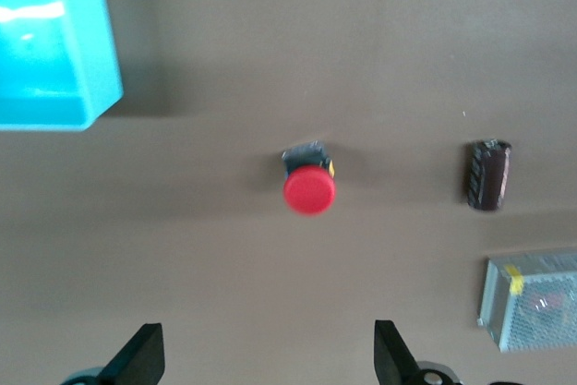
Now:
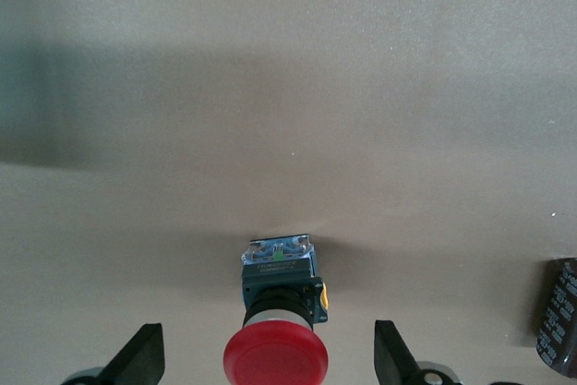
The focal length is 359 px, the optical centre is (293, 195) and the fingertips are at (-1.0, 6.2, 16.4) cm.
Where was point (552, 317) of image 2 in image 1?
[472, 177]
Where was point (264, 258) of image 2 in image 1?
[295, 153]
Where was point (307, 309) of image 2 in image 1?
[323, 169]
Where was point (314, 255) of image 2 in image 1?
[324, 148]
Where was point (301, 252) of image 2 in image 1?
[316, 147]
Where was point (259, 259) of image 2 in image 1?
[292, 154]
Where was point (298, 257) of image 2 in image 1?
[315, 149]
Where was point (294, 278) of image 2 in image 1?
[314, 157]
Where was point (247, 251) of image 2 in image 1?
[284, 152]
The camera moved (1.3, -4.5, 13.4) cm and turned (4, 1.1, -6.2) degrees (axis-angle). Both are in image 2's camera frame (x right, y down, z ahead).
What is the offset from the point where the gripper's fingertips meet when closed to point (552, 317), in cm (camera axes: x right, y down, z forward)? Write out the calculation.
In image 1: (472, 177)
Lens distortion: small
Without the rotation = (472, 177) rotated by (-4, -1.1, 6.2) degrees = (463, 221)
Disparity in y = 221 − 317 = -96 px
Pixels from centre = 221 − 195 = 26 px
Depth = (focal length × move down − pixels from centre × move ahead) ÷ disparity = (359 × (-4.5) − 26 × 13.4) ÷ (-96) = (-1615.5 − 348.4) ÷ (-96) = -1963.9 ÷ (-96) = 20.5 cm
Right of the camera ≈ 15.0 cm
Down from the camera ≈ 7.1 cm
Offset = (right, down, depth) − fingertips = (15.0, 7.1, 20.5) − (-1.0, 6.2, 16.4) = (16.0, 0.9, 4.1) cm
If I closed now, would that point be between the fingertips? no
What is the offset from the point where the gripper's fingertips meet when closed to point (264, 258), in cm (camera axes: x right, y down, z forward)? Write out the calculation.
In image 1: (295, 153)
Lens distortion: small
Without the rotation = (295, 153) rotated by (-4, -1.1, 6.2) degrees = (291, 178)
Disparity in y = 178 − 258 = -80 px
Pixels from centre = 178 − 195 = -17 px
Depth = (focal length × move down − pixels from centre × move ahead) ÷ disparity = (359 × (-4.5) − (-17) × 13.4) ÷ (-80) = (-1615.5 − (-227.8)) ÷ (-80) = -1387.7 ÷ (-80) = 17.3 cm
Right of the camera = (x − centre x) × depth ÷ focal length = (264 − 293) × 17.3 ÷ 359 = -1.4 cm
Down from the camera = (y − centre y) × depth ÷ focal length = (258 − 195) × 17.3 ÷ 359 = 3.0 cm
Offset = (right, down, depth) − fingertips = (-1.4, 3.0, 17.3) − (-1.0, 6.2, 16.4) = (-0.4, -3.2, 0.9) cm
If I closed now, would that point be between the fingertips? no
